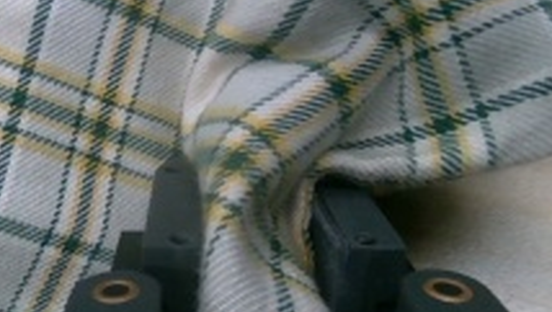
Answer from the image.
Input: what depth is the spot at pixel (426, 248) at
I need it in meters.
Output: 0.118 meters from the camera.
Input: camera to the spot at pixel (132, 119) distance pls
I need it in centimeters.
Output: Roughly 9.2 centimeters.
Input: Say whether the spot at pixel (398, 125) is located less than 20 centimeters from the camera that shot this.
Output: yes
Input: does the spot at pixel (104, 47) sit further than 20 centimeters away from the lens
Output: no
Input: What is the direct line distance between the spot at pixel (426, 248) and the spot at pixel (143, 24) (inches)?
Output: 2.8 inches
